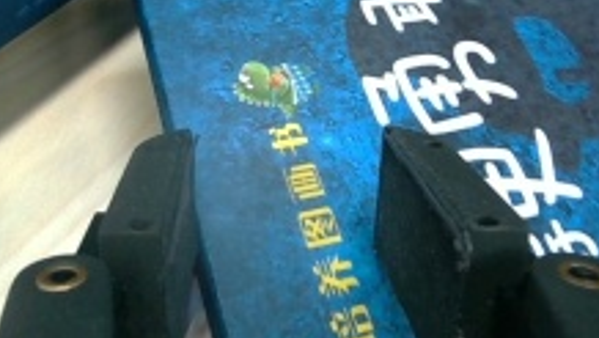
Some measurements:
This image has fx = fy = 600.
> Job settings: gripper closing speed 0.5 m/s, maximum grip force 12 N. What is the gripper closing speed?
0.5 m/s
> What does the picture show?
A robot gripper's two dark jaws are over a blue book cover with yellow and white Chinese characters and a small green cartoon creature.
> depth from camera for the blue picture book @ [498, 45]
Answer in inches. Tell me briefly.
About 6 inches from the camera.
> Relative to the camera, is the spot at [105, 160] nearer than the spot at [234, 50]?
no
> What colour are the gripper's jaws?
The gripper's jaws are black.
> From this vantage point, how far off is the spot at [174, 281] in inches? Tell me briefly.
Approximately 3 inches.
